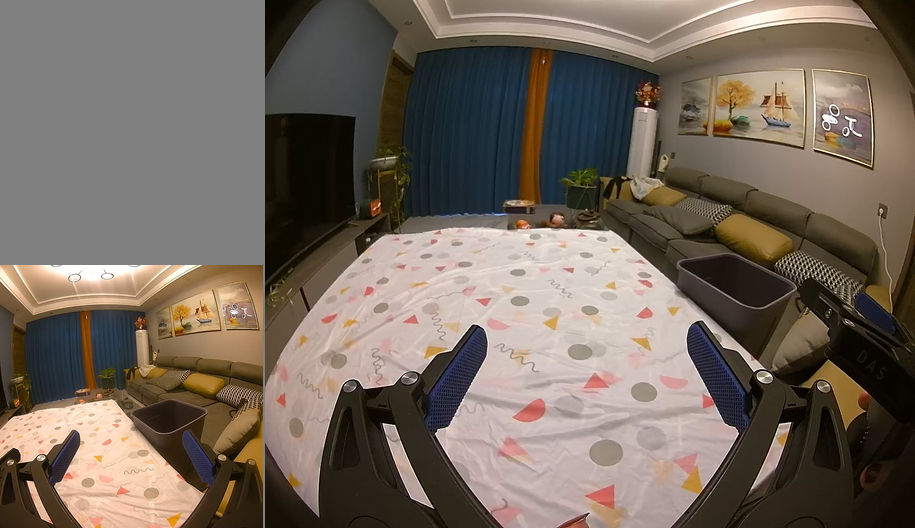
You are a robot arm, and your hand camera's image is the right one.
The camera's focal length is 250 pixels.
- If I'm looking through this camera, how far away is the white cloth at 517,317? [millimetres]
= 362
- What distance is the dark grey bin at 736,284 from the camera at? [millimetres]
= 569
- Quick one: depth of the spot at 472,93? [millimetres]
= 2422
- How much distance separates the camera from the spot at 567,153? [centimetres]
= 317.6
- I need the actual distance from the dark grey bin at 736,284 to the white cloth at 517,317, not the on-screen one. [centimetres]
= 54.5
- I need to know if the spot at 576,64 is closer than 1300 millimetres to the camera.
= no
